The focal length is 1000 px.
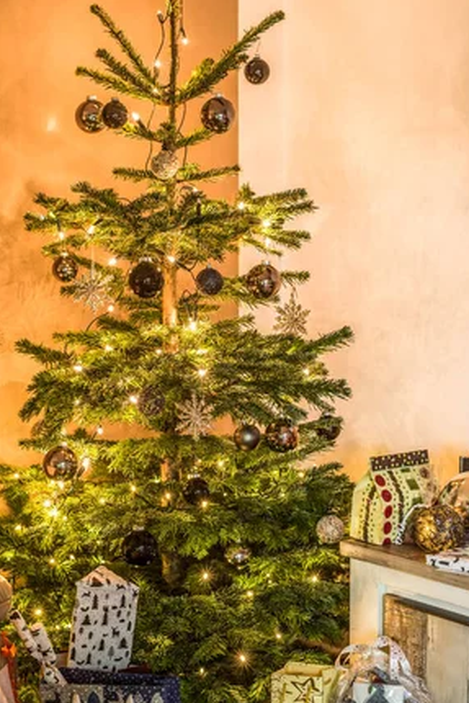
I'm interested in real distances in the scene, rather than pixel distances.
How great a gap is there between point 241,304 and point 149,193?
1133 millimetres

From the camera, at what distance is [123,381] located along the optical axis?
2498 millimetres

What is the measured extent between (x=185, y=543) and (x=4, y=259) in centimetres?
112

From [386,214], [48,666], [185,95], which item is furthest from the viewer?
[386,214]

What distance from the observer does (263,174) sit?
3.73m

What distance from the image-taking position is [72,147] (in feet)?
10.7

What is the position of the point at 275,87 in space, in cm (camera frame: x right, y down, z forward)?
(15, -99, 376)

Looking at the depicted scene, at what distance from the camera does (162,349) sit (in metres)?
2.66

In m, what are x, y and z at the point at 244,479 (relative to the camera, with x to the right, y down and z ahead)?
(0.03, 0.35, 2.74)

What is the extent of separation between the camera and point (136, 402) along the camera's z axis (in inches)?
100

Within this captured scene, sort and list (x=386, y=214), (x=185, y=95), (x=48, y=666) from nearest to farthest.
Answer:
(x=48, y=666), (x=185, y=95), (x=386, y=214)

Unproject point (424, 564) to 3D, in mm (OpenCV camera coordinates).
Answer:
(445, 501, 2382)

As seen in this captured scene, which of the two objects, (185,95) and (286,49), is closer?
(185,95)

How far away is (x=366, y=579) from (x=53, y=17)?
6.56 ft

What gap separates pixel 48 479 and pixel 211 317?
3.37ft

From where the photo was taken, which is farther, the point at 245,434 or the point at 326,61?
the point at 326,61

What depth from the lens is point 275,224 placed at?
2.71 m

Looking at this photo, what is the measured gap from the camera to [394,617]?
97.3 inches

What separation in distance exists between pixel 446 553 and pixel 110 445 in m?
0.94

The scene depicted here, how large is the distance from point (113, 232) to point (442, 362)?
45.4 inches

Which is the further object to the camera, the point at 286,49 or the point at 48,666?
the point at 286,49

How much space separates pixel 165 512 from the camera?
104 inches

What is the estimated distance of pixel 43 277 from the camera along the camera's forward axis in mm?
3207
